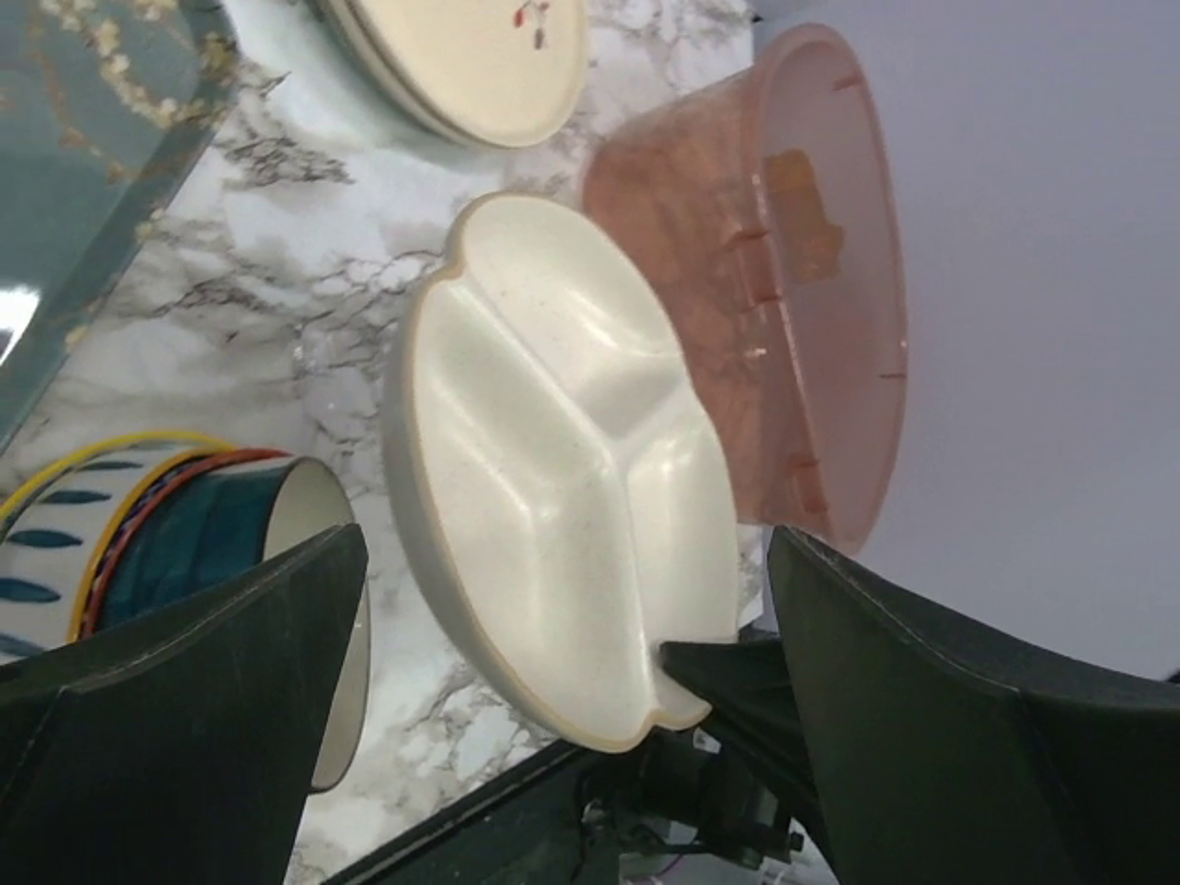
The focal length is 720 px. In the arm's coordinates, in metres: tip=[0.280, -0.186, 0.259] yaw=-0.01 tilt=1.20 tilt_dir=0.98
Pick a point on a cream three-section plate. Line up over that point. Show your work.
Cream three-section plate: pixel (555, 461)
Where the gripper would land: (273, 520)
Error right in the picture ≈ 0.092 m
Error up in the picture ≈ 0.016 m
Picture right, in the arm's axes = (cos(yaw), sin(yaw)) = (cos(-0.01), sin(-0.01)) = (1.000, -0.010)
Picture up, in the arm's axes = (-sin(yaw), cos(yaw)) = (0.010, 1.000)
Move = error right × picture right + error up × picture up = 0.092 × (1.000, -0.010) + 0.016 × (0.010, 1.000) = (0.092, 0.015) m
New position = tip + move = (0.280, -0.186) + (0.092, 0.015) = (0.372, -0.171) m
Distance to move = √(0.092² + 0.015²) = 0.093 m
Lined up already (within 0.02 m)? 0.093 ≥ 0.02, so no
